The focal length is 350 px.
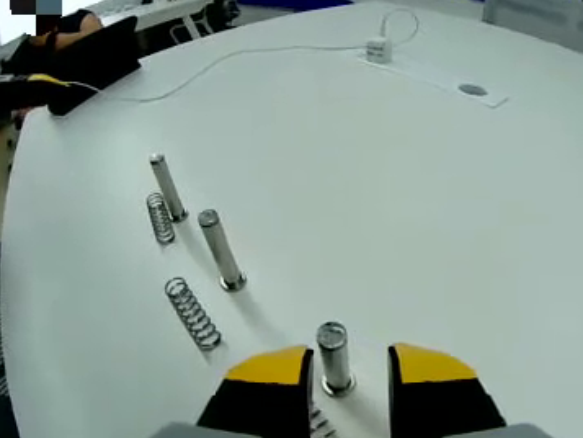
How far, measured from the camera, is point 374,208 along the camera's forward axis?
255 millimetres

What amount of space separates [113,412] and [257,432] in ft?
0.47

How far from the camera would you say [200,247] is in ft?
0.81

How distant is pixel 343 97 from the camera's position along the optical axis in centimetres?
40.9

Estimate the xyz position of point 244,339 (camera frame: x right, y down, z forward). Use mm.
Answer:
(-29, 69, 189)

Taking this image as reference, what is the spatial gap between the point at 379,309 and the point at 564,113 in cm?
39.5

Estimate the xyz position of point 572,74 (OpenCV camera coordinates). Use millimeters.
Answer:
(540, -277, 461)

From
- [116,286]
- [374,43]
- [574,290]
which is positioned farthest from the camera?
[374,43]

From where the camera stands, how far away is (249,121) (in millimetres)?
385

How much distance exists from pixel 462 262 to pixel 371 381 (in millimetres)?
101

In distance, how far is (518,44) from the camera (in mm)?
599

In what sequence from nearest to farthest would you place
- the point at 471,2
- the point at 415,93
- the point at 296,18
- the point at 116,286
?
the point at 116,286 → the point at 415,93 → the point at 296,18 → the point at 471,2

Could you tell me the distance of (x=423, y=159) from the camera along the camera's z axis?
29.4 centimetres

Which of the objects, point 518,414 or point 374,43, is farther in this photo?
point 374,43

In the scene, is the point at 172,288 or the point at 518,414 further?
the point at 172,288

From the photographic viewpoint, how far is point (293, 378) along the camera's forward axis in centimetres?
9.1

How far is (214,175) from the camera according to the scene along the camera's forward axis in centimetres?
31.2

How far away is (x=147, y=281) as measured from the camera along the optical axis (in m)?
0.23

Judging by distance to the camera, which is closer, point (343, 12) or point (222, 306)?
point (222, 306)

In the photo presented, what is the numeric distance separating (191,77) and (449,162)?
1.470 ft

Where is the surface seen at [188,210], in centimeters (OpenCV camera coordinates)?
(-8.6, -0.6, 27.9)

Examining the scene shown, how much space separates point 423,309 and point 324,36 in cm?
64.5

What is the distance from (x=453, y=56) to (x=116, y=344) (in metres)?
0.64
